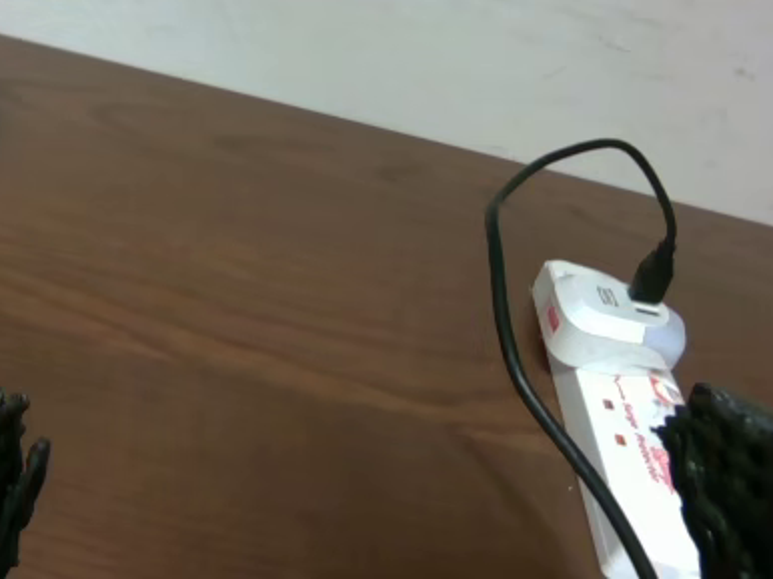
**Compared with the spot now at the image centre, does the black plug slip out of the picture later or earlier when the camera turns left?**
earlier

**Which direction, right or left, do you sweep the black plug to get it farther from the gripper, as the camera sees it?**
right

